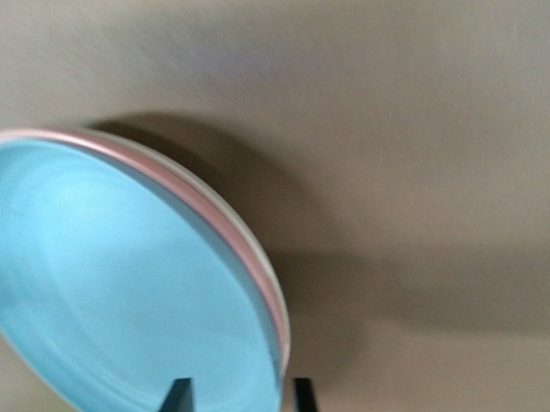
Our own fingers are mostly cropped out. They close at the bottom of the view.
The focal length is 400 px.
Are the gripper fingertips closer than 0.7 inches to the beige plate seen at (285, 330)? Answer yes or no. No.
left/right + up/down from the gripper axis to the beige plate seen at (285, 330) 0.7 inches to the right, 1.0 inches up.
